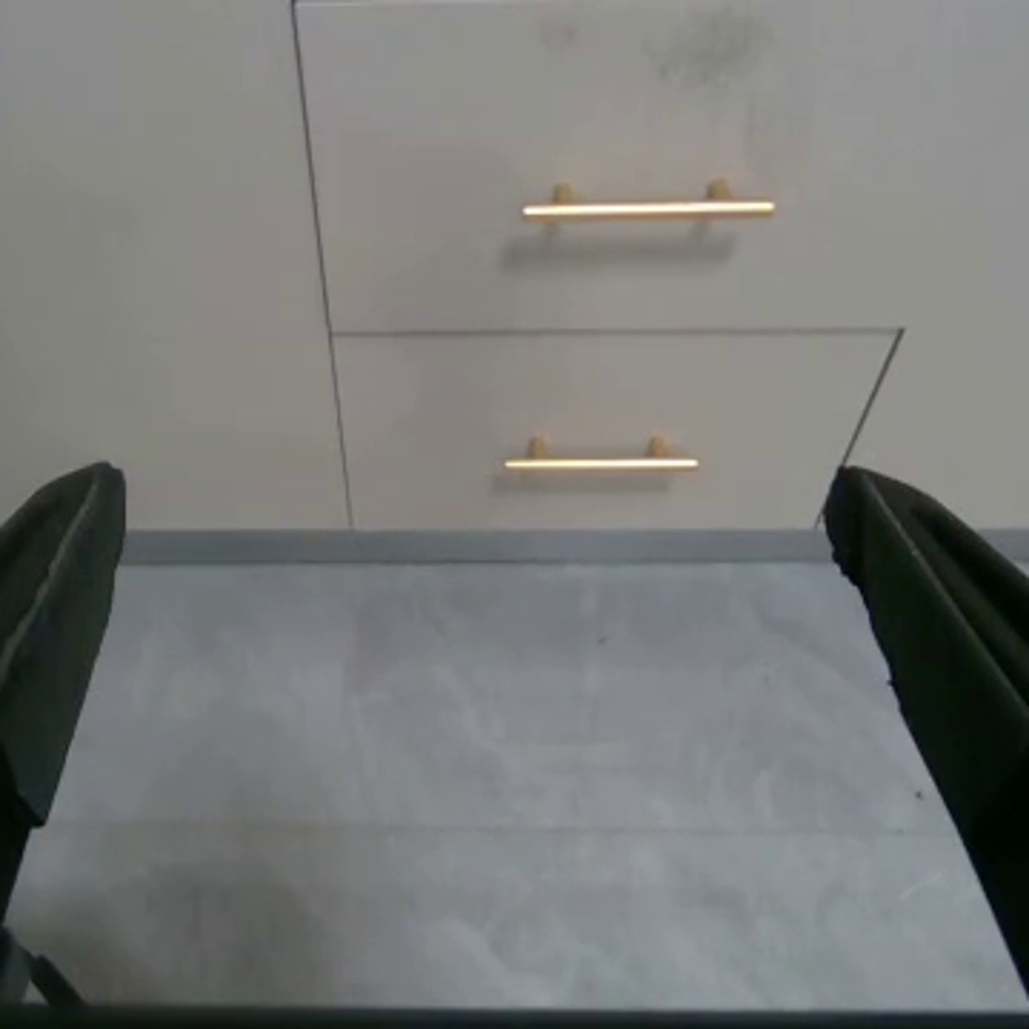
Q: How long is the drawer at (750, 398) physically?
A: 41.5 centimetres
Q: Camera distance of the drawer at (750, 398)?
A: 73.2 centimetres
